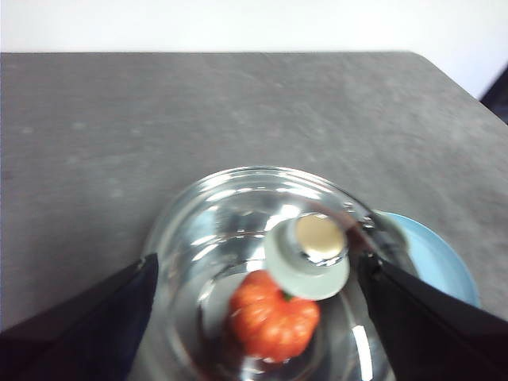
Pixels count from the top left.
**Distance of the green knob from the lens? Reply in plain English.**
About 0.250 m from the camera.

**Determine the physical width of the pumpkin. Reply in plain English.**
Around 0.076 m, I'd say.

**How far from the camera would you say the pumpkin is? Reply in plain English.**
About 0.295 m.

